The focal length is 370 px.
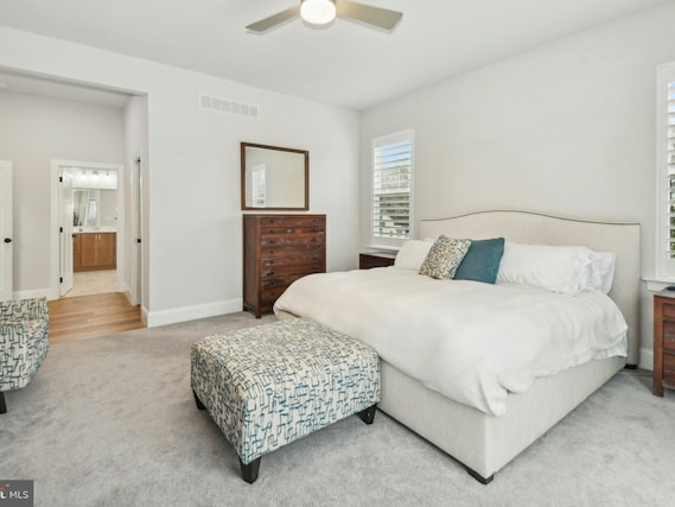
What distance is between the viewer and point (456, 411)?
70.8 inches

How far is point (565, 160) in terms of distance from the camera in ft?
11.1

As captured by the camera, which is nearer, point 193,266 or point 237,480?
point 237,480

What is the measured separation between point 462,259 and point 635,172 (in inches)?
58.3

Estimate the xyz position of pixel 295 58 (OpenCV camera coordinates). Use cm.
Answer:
(-43, -200, 382)

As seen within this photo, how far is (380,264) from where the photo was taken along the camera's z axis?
15.8 ft

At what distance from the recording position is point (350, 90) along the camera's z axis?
4.76 meters

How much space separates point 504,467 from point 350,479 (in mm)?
748

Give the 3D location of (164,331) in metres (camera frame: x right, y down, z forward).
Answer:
(-1.83, 0.82, 3.89)

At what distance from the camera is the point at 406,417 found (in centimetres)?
208

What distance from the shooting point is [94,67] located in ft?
11.7

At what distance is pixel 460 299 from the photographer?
7.60ft

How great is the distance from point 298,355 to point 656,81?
10.9 ft

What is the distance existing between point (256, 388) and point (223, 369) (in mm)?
268

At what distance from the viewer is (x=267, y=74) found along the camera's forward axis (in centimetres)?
422

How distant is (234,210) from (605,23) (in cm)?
402

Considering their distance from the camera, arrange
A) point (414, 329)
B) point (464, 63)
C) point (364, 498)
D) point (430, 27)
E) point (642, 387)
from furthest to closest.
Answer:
point (464, 63)
point (430, 27)
point (642, 387)
point (414, 329)
point (364, 498)

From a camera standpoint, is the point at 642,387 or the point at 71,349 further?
the point at 71,349

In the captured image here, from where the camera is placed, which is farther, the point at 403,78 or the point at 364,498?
the point at 403,78

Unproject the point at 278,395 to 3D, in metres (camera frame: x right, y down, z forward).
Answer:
(-0.27, 0.65, 1.70)

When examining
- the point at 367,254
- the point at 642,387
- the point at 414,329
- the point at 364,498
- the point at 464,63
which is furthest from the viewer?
the point at 367,254

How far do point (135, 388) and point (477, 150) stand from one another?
392 centimetres

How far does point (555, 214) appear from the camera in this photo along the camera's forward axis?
3477 mm
